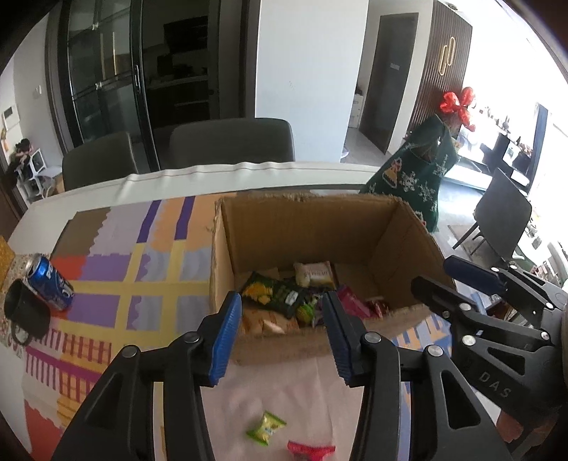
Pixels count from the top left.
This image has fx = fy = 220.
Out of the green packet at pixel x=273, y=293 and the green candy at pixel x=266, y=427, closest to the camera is the green candy.
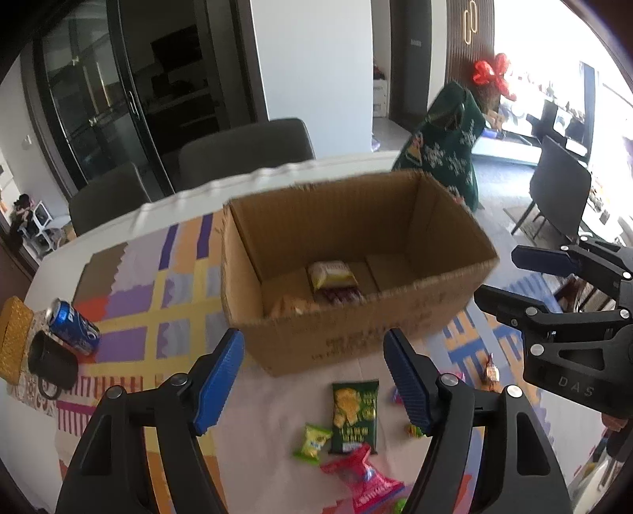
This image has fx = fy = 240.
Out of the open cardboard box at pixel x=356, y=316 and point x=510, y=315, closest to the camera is point x=510, y=315.
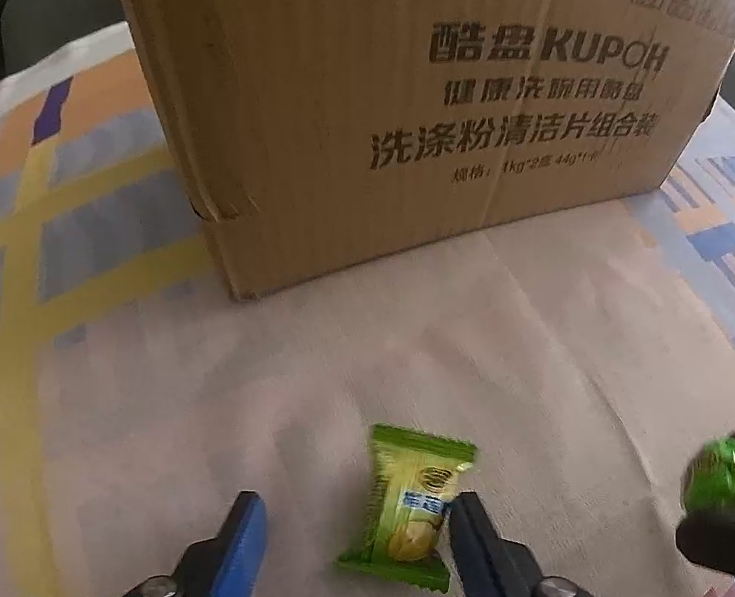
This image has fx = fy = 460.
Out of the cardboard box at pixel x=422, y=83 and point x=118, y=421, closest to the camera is the cardboard box at pixel x=422, y=83.
